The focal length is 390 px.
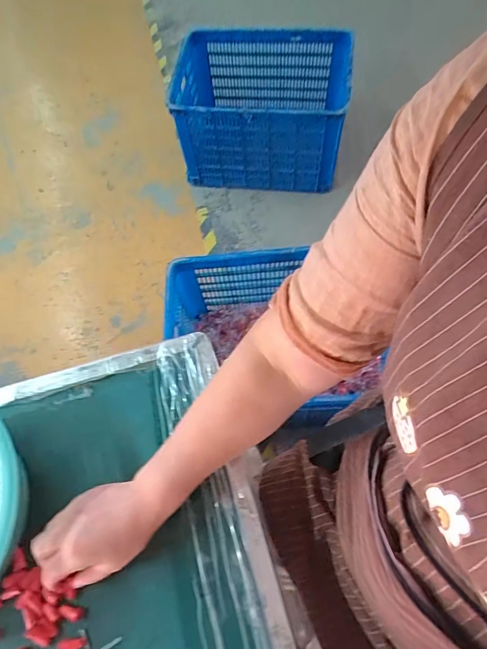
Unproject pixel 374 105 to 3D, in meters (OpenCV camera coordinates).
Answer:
(0.449, -0.756, 1.400)

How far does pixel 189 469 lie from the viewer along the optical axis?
0.39m

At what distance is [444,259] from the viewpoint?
23.4 cm

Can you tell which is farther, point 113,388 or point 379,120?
point 379,120

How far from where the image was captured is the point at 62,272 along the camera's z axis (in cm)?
152.4

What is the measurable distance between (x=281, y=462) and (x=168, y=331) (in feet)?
2.02

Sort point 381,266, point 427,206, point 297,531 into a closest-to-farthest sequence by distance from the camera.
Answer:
point 427,206, point 381,266, point 297,531

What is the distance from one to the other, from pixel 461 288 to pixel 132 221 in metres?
1.54

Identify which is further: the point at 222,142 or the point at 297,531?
the point at 222,142

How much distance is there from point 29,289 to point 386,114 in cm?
147.4

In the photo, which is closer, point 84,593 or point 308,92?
point 84,593

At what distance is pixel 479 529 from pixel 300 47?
181.2 cm

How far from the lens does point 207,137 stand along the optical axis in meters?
1.46

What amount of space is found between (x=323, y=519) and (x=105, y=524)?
0.807 ft

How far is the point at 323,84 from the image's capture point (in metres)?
1.63

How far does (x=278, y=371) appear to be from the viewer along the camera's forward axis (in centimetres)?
38.3

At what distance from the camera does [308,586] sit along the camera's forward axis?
46.0cm

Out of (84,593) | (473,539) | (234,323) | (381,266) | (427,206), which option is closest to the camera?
(473,539)

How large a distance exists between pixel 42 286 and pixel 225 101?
44.52 inches

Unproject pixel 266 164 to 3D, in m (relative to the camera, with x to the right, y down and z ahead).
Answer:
(0.084, -0.609, 1.526)

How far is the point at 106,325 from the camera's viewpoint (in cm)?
135.7

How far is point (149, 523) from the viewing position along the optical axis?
1.277 feet

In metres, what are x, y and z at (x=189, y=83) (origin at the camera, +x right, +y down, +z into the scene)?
(-0.217, -0.961, 1.603)
